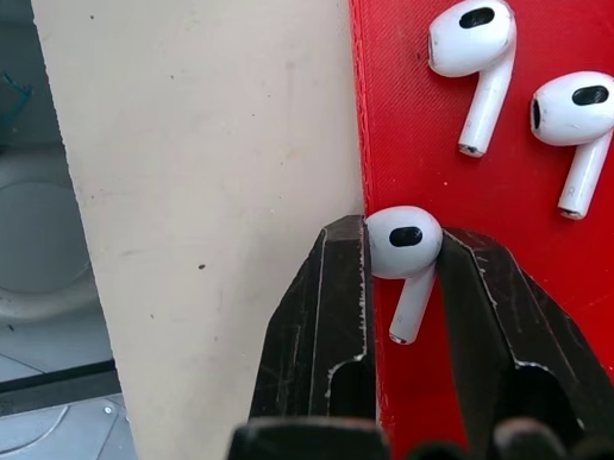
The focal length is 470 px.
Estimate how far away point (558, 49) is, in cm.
10.5
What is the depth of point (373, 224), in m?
0.096
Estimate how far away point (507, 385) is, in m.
0.062
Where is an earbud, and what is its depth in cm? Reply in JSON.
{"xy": [577, 108], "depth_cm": 9.6}
